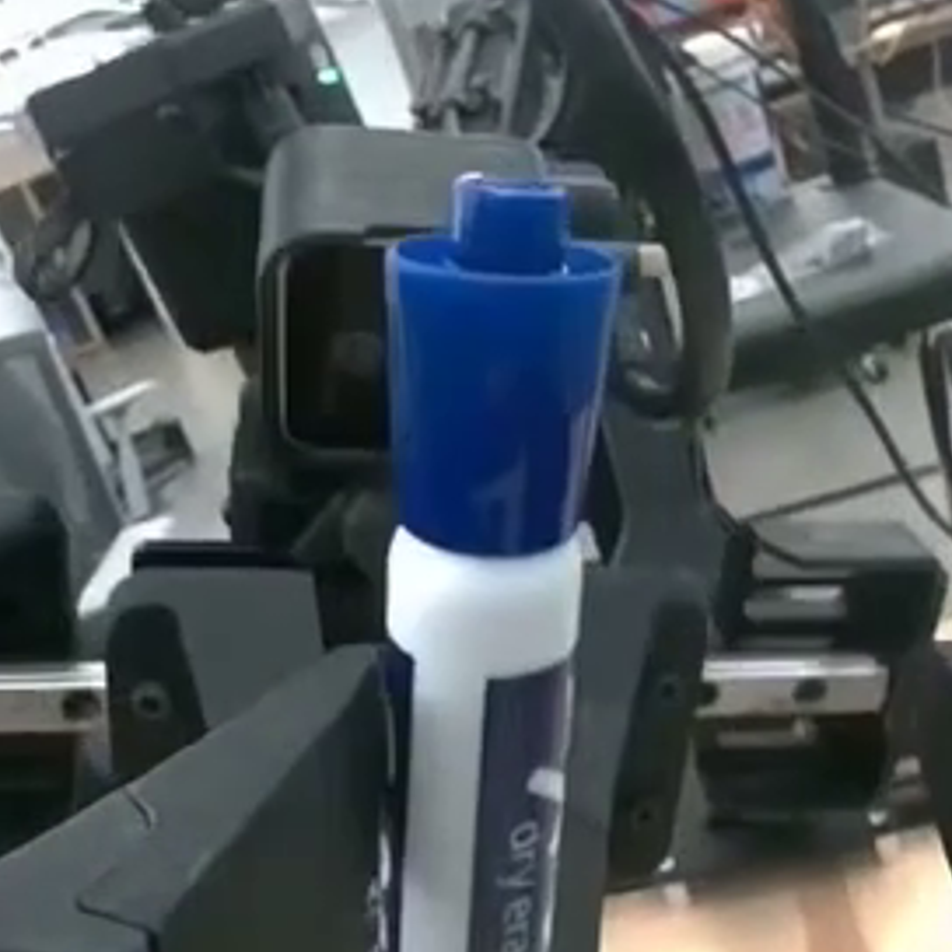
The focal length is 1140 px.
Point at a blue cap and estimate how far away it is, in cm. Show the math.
Pixel: (505, 292)
Endpoints: (504, 183), (504, 554)
Size in the image = 554 - 183 = 371 px
True size ~ 3.0 cm
Distance from the camera = focal length * true size / size in the image = 1140 * 3.0 / 371 = 9.2 cm
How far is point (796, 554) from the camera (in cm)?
19.6
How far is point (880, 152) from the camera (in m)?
1.36
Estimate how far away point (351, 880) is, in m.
0.09
